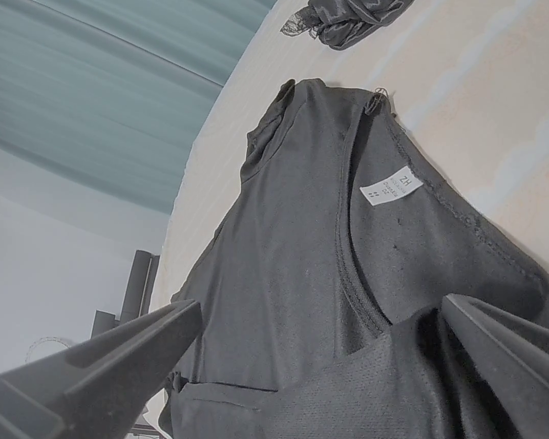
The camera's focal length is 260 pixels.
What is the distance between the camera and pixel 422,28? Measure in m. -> That's 0.154m.
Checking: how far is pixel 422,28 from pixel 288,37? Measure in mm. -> About 431mm apart.
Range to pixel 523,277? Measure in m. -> Its depth is about 0.077m.
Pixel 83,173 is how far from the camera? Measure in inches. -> It's about 88.9in away.
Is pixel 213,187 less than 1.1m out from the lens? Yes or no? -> yes
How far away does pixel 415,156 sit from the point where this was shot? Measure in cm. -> Its depth is about 13.8cm.
